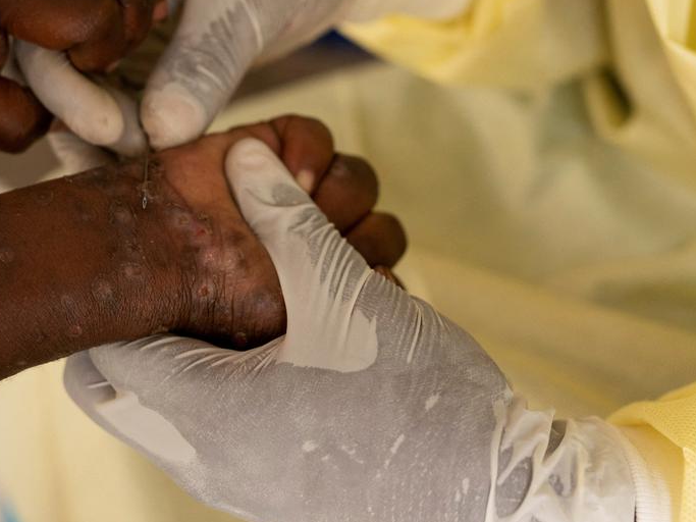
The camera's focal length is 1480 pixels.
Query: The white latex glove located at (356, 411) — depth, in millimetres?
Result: 445 millimetres
